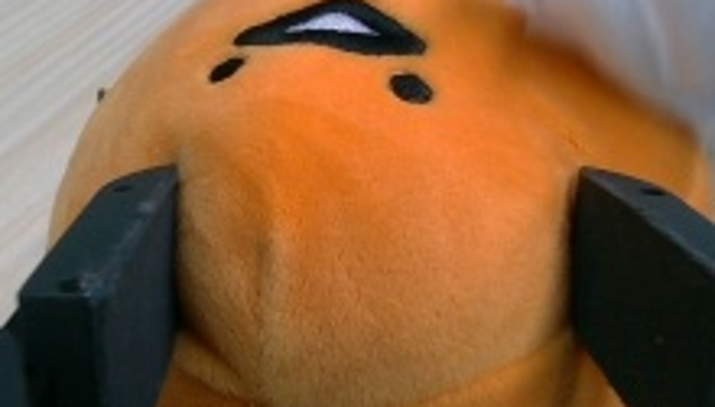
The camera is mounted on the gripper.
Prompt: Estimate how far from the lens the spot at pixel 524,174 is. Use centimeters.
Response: It's 8.9 cm away.

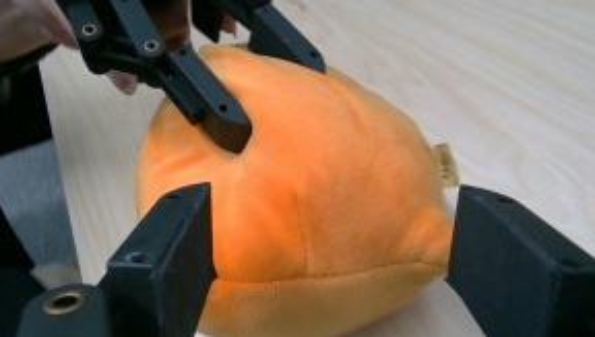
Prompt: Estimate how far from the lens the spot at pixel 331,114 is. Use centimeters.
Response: It's 15.1 cm away.

